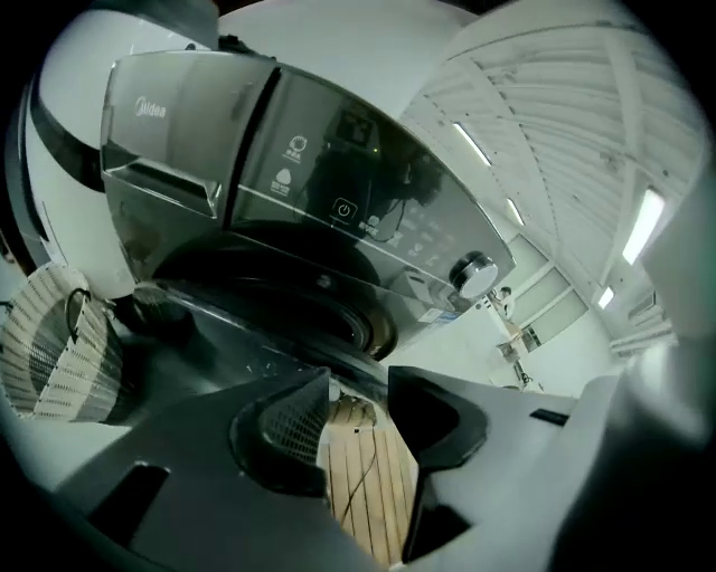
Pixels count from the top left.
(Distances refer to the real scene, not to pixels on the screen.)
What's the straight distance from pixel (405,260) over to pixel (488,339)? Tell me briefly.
Estimated: 3472 mm.
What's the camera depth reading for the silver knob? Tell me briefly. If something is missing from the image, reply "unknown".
Estimated at 189 mm.
